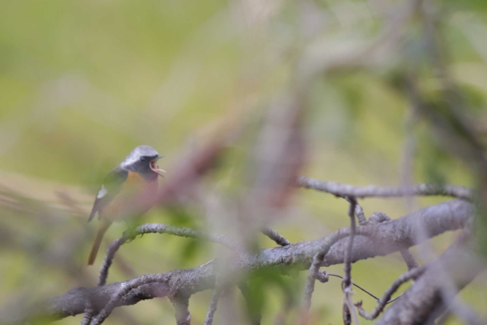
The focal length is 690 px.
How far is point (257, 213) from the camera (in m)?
0.473
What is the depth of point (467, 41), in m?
0.548
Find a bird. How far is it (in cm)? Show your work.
Position in the image: (125, 192)
Opposite edges: (87, 264), (154, 149)
Size in the image = √((154 − 87)² + (264 − 149)²) = 133 px
True size ≈ 13.8 cm
Depth = focal length × true size ÷ size in the image = 690 × 13.8 ÷ 133 = 71.6 cm
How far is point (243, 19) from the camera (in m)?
0.736
